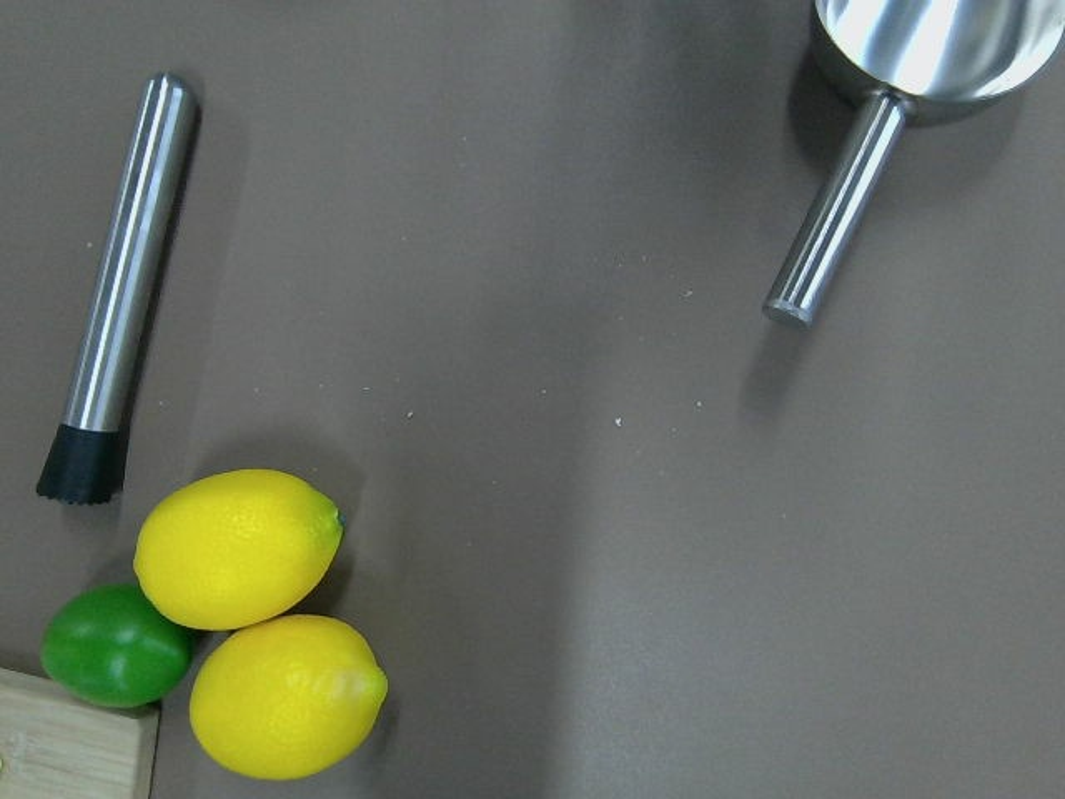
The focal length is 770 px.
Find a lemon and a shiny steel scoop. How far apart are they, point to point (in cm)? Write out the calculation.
Lemon: at (238, 545), depth ≈ 31.4 cm
Shiny steel scoop: at (911, 59), depth ≈ 31.0 cm
Gap in the image plane ≈ 33.7 cm
Depth gap = 31.4 - 31.0 = 0.4 cm
Distance = √(gap in the image plane² + depth gap²) = √(33.7² + 0.4²) = 33.7 cm
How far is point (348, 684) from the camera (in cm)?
31.3
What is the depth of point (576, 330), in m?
0.35
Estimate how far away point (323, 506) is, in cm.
33.4
